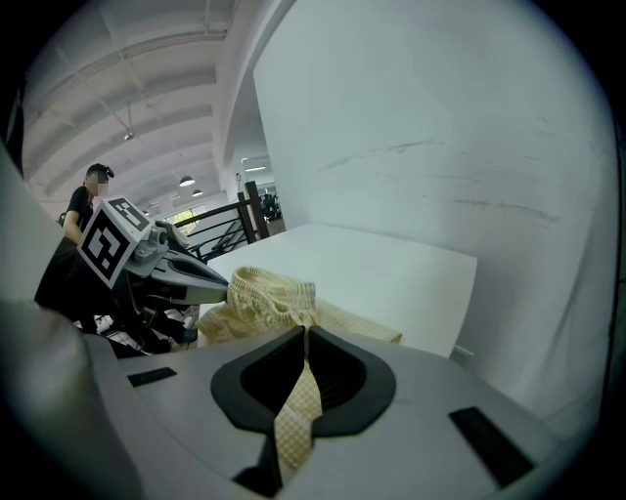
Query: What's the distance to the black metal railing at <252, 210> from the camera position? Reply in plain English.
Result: I'd say 2.253 metres.
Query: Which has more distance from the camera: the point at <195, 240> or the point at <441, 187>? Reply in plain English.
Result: the point at <195, 240>
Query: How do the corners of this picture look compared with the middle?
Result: The corners fade to black around a rounded, fisheye-like view, while the middle is brightly lit.
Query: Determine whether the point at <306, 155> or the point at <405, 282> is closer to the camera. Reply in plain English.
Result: The point at <405, 282> is closer.
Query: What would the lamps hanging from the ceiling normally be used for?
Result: Lighting the room
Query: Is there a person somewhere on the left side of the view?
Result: Yes, a person in dark clothes is on the left.
